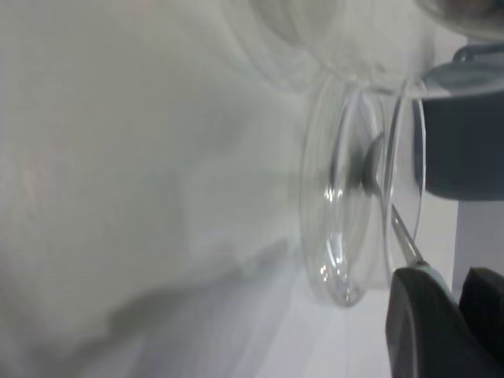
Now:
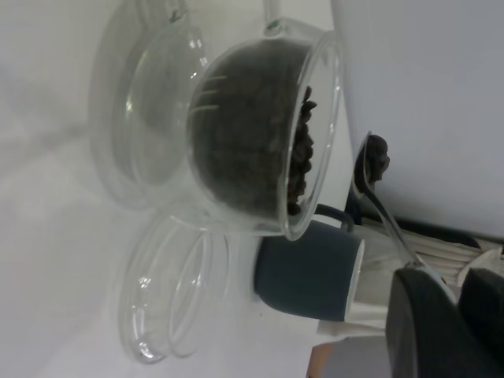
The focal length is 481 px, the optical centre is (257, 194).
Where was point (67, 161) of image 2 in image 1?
[141, 21]
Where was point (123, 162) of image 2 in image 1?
[239, 14]
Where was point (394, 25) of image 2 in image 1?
out of view
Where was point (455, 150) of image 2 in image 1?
out of view
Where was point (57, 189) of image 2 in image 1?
[141, 88]
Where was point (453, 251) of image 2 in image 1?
out of view
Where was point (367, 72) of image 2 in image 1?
out of view
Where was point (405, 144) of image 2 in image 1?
out of view
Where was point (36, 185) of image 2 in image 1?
[94, 86]
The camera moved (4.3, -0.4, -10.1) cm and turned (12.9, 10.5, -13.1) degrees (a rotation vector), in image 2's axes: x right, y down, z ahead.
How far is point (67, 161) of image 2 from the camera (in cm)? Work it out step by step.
Match in image 1: (141, 21)
Lens distortion: small
With the camera's turn undone = (141, 21) rotated by (-12.9, -10.5, 13.1) degrees = (84, 98)
Shift in y = 98 - 161 = -63 px
Pixels from centre = 98 - 194 = -96 px
Depth = (focal length * move down - pixels from centre * move ahead) / shift = (481 * (-0.4) - (-96) * (-10.1)) / (-63) = (-192.4 - 969.6) / (-63) = -1162 / (-63) = 18.4 cm
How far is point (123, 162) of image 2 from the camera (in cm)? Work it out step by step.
Match in image 1: (239, 14)
Lens distortion: small
With the camera's turn undone = (239, 14) rotated by (-12.9, -10.5, 13.1) degrees = (181, 118)
Shift in x = 181 - 123 = 58 px
Pixels from centre = 181 - 257 = -76 px
Depth = (focal length * move right - pixels from centre * move ahead) / shift = (481 * 4.3 - (-76) * (-10.1)) / 58 = (2068.3 - 767.6) / 58 = 1300.7 / 58 = 22.4 cm
